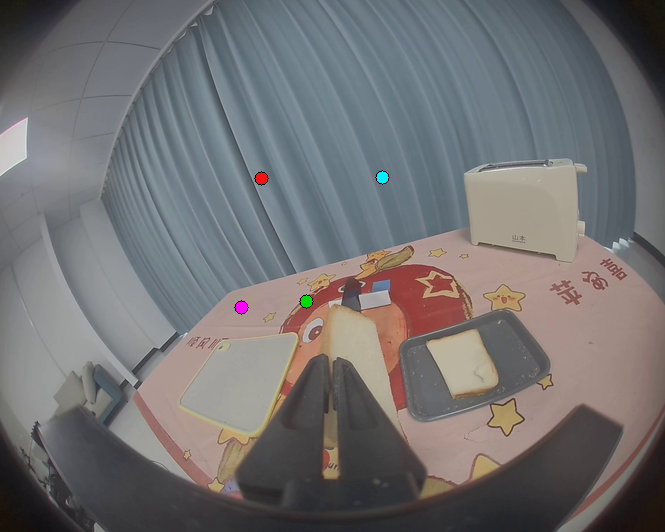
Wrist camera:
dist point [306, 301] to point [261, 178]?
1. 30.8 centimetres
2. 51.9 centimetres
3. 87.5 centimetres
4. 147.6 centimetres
3
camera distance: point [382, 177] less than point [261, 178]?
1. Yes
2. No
1
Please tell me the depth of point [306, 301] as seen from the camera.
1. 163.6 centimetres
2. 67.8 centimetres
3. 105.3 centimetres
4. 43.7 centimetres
4
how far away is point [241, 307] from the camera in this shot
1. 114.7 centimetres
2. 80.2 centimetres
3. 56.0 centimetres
3
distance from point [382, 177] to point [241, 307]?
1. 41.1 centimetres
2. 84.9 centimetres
2
